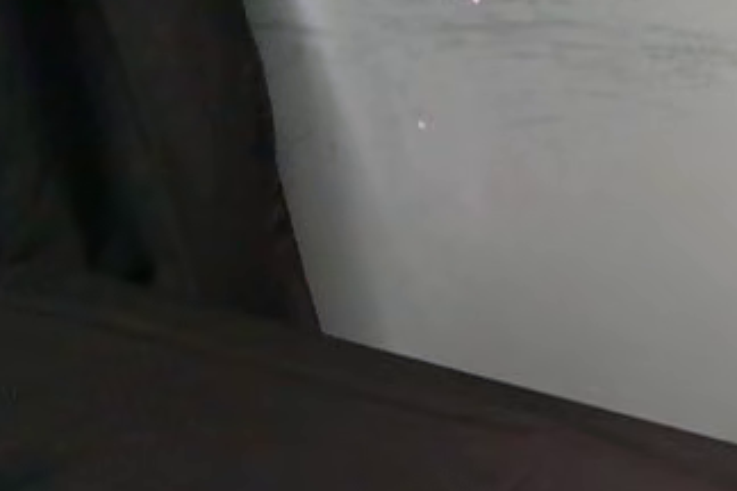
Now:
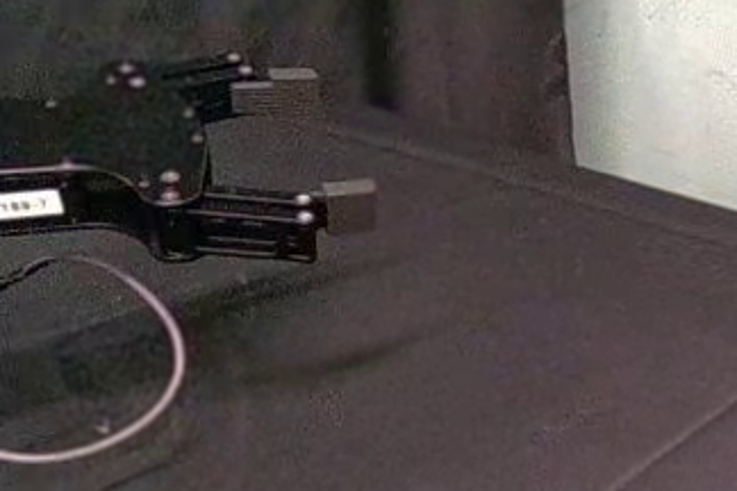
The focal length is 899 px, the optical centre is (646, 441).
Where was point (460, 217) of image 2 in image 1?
[157, 401]
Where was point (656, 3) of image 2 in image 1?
[377, 135]
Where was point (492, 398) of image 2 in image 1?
out of view
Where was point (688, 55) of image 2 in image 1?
[415, 182]
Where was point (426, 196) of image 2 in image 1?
[125, 379]
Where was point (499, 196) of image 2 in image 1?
[201, 371]
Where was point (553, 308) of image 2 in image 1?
out of view
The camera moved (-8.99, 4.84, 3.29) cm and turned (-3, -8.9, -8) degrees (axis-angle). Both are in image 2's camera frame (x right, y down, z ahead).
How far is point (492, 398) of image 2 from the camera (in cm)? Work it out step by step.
Match in image 1: out of view, so can't triangulate
Estimated depth ≈ 37.5 cm
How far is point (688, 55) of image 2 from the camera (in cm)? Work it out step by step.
Match in image 1: (415, 182)
Lens distortion: small
Corrected for the turn = (415, 182) rotated by (3, 8.9, 8) degrees = (597, 117)
Disparity in x = 597 - 688 = -91 px
Pixels from centre = 597 - 646 = -49 px
Depth = (focal length * move right - pixels from centre * move ahead) / disparity = (899 * (-8.99) - (-49) * 3.29) / (-91) = (-8082.01 - (-161.21)) / (-91) = -7920.8 / (-91) = 87.0 cm
